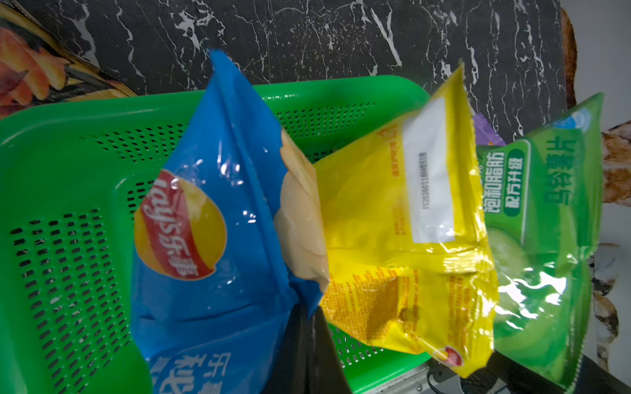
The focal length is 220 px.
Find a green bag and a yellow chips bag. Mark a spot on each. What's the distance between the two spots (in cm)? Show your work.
Green bag: pixel (542, 174), depth ≈ 13.1 cm
Yellow chips bag: pixel (410, 296), depth ≈ 13.1 cm
Difference in the image plane ≈ 10.4 cm
Depth difference = 13.1 - 13.1 = 0.0 cm
Distance = √(difference in the image plane² + depth difference²) = √(10.4² + 0.0²) = 10.4 cm
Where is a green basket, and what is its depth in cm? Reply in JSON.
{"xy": [84, 155], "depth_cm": 15.7}
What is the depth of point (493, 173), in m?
0.141
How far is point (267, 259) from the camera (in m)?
0.091
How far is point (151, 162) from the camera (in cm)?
19.6
